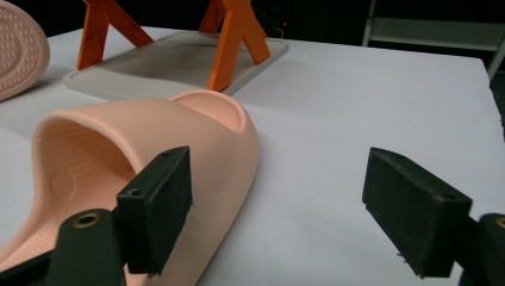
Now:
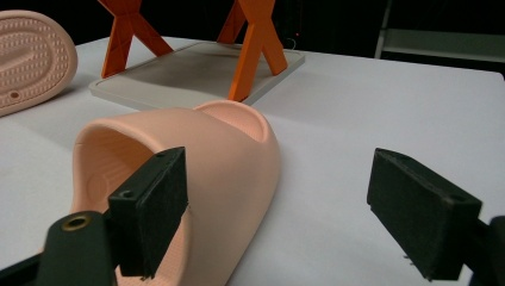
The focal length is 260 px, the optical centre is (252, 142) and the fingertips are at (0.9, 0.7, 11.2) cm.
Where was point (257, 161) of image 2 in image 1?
[234, 151]
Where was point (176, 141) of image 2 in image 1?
[142, 132]
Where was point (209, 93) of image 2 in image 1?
[189, 84]
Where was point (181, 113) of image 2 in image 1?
[152, 104]
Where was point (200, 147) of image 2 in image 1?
[169, 138]
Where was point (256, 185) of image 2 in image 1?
[232, 175]
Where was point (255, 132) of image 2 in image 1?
[232, 122]
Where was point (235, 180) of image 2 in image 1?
[208, 171]
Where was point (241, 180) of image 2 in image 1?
[214, 171]
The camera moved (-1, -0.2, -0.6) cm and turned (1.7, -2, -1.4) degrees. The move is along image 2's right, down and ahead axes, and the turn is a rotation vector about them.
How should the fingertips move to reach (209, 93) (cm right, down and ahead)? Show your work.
Same point in image 1: (189, 84)
Lens distortion: small
With the camera's turn undone = (189, 84) rotated by (-1.7, 2, 1.4) degrees = (200, 91)
Parallax in x = 200 - 209 = -9 px, too small to triangulate
Estimated depth ~ 32.7 cm
Right of the camera = (x - centre x) * depth / focal length = (209 - 252) * 32.7 / 260 = -5.4 cm
Down from the camera = (y - centre y) * depth / focal length = (93 - 142) * 32.7 / 260 = -6.2 cm
Offset = (right, down, depth) - fingertips = (-5.4, -6.2, 32.7) - (0.9, 0.7, 11.2) = (-6.3, -6.9, 21.5) cm
Is that point where the fingertips would close? no
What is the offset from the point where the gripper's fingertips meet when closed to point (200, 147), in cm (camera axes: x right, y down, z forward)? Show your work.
Same point in image 1: (169, 138)
Lens distortion: small
With the camera's turn undone = (169, 138) rotated by (-1.7, 2, 1.4) degrees = (179, 144)
Parallax in x = 179 - 200 = -21 px
Pixels from centre = 179 - 252 = -73 px
Depth = (focal length * move right - pixels from centre * move ahead) / parallax = (260 * (-1) - (-73) * (-0.6)) / (-21) = (-260 - 43.8) / (-21) = -303.8 / (-21) = 14.5 cm
Right of the camera = (x - centre x) * depth / focal length = (200 - 252) * 14.5 / 260 = -2.9 cm
Down from the camera = (y - centre y) * depth / focal length = (147 - 142) * 14.5 / 260 = 0.3 cm
Offset = (right, down, depth) - fingertips = (-2.9, 0.3, 14.5) - (0.9, 0.7, 11.2) = (-3.8, -0.4, 3.3) cm
Is that point where the fingertips would close? no
